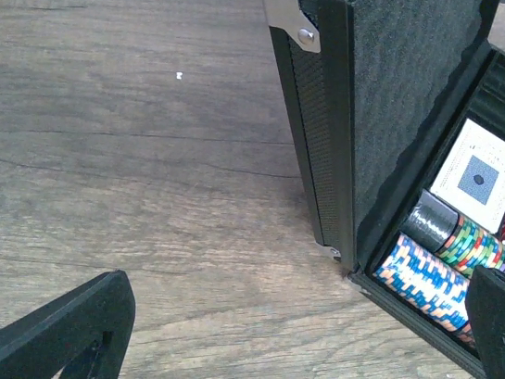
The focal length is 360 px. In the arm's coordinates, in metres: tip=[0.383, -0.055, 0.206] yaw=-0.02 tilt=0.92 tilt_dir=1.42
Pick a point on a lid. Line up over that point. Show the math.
Lid: at (407, 10)
Where the gripper would land: (258, 325)
Error right in the picture ≈ 0.056 m
Error up in the picture ≈ 0.133 m
Picture right, in the arm's axes = (cos(yaw), sin(yaw)) = (cos(-0.02), sin(-0.02)) = (1.000, -0.020)
Picture up, in the arm's axes = (-sin(yaw), cos(yaw)) = (0.020, 1.000)
Move = error right * picture right + error up * picture up = 0.056 * (1.000, -0.020) + 0.133 * (0.020, 1.000) = (0.059, 0.132) m
New position = tip + move = (0.383, -0.055) + (0.059, 0.132) = (0.442, 0.077) m
Distance to move = sqrt(0.059^2 + 0.132^2) = 0.145 m
Already lined up (within 0.02 m)? 0.145 >= 0.02, so no
